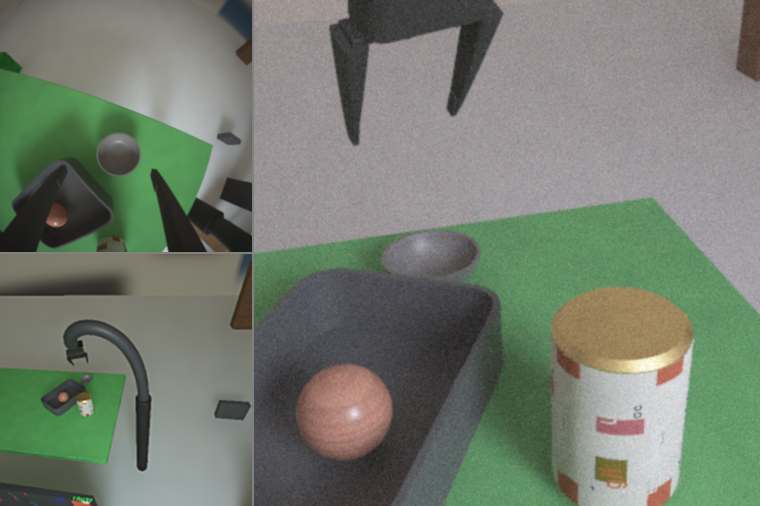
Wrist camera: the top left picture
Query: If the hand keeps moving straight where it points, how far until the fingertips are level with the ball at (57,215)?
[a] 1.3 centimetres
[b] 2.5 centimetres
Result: [a]
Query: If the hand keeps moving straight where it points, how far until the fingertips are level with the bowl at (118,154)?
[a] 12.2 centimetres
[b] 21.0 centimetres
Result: [a]
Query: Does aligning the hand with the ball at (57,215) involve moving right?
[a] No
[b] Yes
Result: [a]
